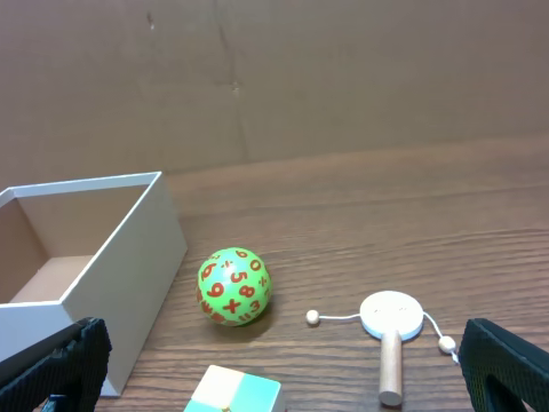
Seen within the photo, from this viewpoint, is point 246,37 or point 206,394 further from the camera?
point 246,37

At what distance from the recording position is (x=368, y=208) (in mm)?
460

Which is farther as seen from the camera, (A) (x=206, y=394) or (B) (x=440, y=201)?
(B) (x=440, y=201)

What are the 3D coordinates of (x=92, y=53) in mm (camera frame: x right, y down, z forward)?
(-272, -228, 553)

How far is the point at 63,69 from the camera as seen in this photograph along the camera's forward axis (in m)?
0.567

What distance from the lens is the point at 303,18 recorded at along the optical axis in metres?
0.514

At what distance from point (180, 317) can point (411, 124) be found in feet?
1.475

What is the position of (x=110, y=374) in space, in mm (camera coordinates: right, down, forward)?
(-122, 125, 276)

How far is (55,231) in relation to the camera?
0.439 meters

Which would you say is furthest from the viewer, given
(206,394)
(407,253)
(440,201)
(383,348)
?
(440,201)

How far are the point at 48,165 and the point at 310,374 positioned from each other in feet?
1.986

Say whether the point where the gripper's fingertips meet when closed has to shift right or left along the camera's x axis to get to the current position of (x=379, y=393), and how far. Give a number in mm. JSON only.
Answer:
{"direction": "right", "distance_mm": 73}

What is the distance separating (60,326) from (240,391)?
0.403 ft

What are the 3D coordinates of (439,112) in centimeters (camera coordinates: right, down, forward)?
(25.7, -14.5, 57.0)

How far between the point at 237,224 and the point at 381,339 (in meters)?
0.243

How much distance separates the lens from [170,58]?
1.806 ft

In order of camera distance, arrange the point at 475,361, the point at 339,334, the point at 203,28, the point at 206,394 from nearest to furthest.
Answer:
the point at 475,361, the point at 206,394, the point at 339,334, the point at 203,28

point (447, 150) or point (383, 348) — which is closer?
point (383, 348)

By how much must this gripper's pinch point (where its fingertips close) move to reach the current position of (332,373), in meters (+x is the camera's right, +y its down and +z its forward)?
(0.042, 0.091, 0.182)

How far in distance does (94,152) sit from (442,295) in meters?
0.581

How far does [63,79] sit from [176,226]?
34.9 cm

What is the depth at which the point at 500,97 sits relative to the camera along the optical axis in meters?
0.553

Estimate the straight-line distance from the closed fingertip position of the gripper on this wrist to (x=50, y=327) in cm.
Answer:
20.9

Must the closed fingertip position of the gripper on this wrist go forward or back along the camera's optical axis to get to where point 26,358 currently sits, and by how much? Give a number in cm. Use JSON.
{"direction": "back", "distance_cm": 2.4}

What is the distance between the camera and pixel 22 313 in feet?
0.770

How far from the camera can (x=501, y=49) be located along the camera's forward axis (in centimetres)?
52.0

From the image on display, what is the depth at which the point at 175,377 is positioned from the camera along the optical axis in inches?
11.64
